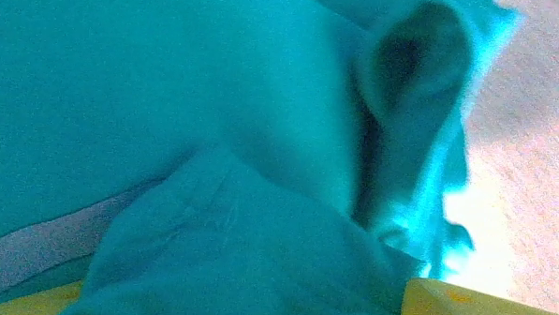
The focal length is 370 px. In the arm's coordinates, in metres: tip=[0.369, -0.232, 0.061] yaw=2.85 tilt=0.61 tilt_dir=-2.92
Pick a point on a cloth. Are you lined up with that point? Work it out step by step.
Cloth: at (329, 58)
Where the gripper would land if lowered straight down: (264, 295)
Gap right in the image ≈ 0.050 m
Gap up in the image ≈ 0.064 m
Image right, in the arm's axes = (cos(yaw), sin(yaw)) = (cos(2.85), sin(2.85)) = (-0.958, 0.287)
Image up, in the arm's axes = (-sin(yaw), cos(yaw)) = (-0.287, -0.958)
Move = gap right · image right + gap up · image up = 0.050 · (-0.958, 0.287) + 0.064 · (-0.287, -0.958) = (-0.066, -0.047) m
New position = tip + move = (0.369, -0.232) + (-0.066, -0.047) = (0.303, -0.279) m
Length of the move = √((-0.066)² + (-0.047)²) = 0.081 m
Lined up (within 0.02 m)? 0.081 ≥ 0.02, so no
